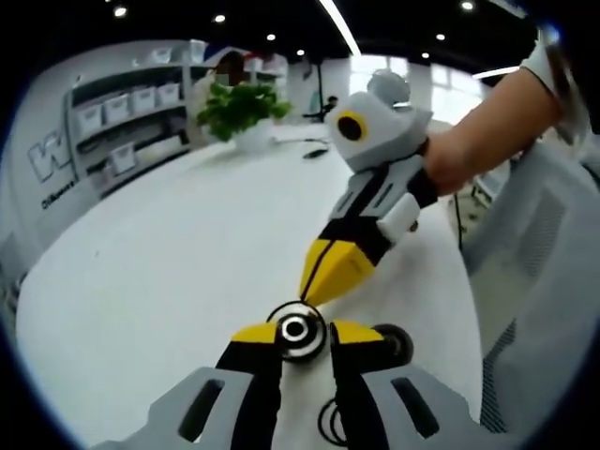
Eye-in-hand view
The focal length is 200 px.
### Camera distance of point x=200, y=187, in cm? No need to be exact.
about 44 centimeters

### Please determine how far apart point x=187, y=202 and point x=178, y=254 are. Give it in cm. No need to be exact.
about 18 centimeters

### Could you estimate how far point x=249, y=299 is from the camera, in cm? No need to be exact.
about 18 centimeters

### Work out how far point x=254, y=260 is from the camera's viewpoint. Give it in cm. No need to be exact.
about 22 centimeters

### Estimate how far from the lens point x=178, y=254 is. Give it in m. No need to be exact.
about 0.23 meters

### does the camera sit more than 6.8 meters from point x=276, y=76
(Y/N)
N

